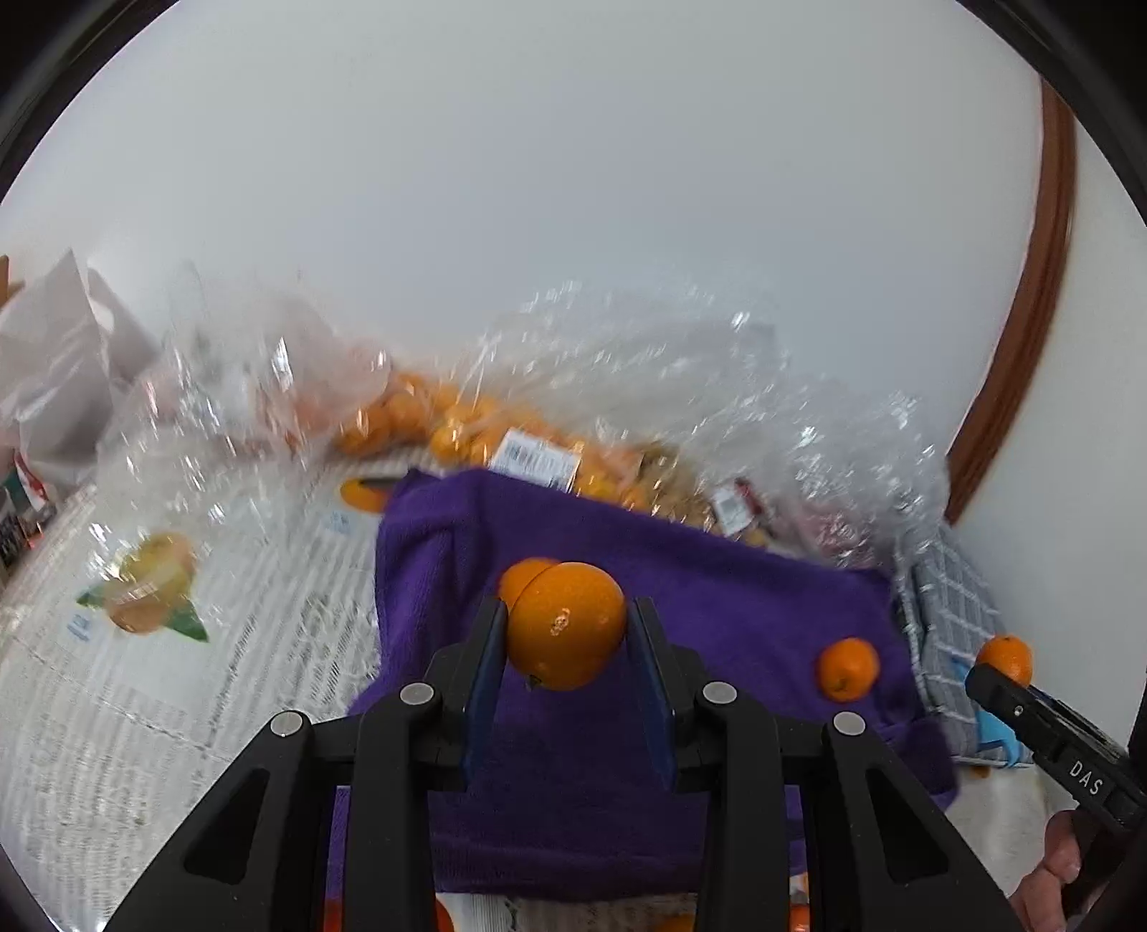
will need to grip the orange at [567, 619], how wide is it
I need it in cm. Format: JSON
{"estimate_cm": 2.9}

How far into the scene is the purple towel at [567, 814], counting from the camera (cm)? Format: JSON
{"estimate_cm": 14.3}

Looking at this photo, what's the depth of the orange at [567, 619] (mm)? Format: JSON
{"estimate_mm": 106}

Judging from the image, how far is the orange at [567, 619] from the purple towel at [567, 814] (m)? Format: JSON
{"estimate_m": 0.102}

